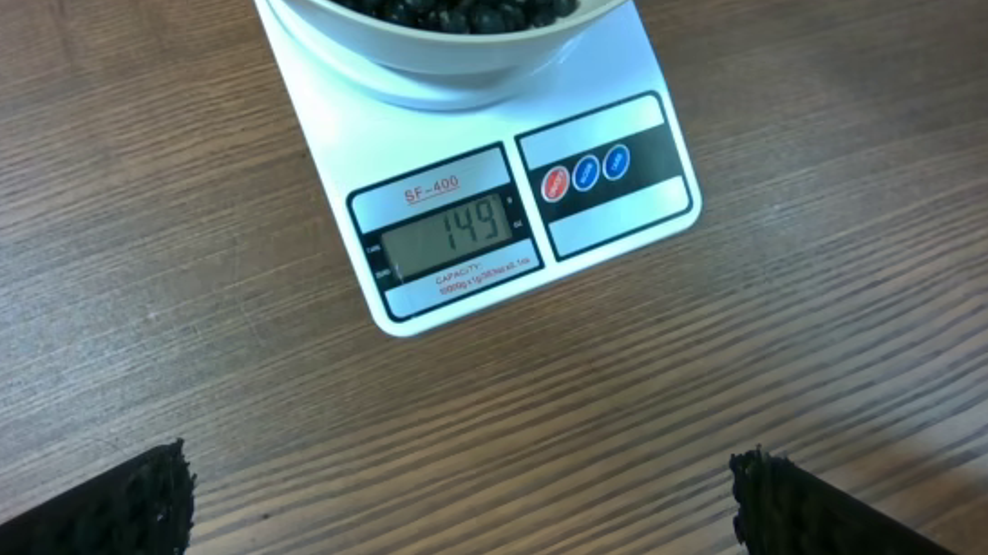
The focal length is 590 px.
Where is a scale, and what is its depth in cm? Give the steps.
Pixel: (509, 174)
Edges: (314, 157), (645, 36)
Size in the image = √((645 − 314)² + (157 − 36)²) = 352 px
Physical size ≈ 15.0 cm
Depth = focal length × physical size ÷ size in the image = 590 × 15.0 ÷ 352 = 25.1 cm
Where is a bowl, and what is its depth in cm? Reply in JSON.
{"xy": [413, 49], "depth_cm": 16.9}
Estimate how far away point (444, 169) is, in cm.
23.8
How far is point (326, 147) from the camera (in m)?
0.232
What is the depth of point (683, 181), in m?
0.256
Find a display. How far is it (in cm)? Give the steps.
Pixel: (465, 228)
Edges: (389, 258), (504, 213)
Size in the image = √((504 − 389)² + (258 − 213)²) = 123 px
Physical size ≈ 5.0 cm
Depth = focal length × physical size ÷ size in the image = 590 × 5.0 ÷ 123 = 24.0 cm
